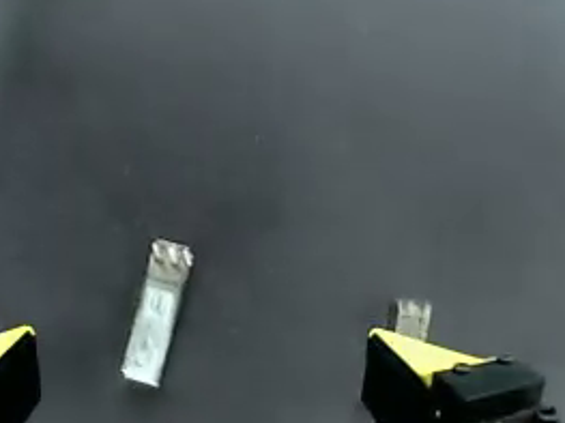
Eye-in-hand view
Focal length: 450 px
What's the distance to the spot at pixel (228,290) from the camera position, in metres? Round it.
0.17 metres.
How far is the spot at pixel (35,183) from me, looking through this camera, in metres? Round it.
0.17 metres.
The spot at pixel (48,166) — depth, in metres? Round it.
0.17 metres.
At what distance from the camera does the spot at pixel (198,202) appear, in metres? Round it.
0.18 metres.
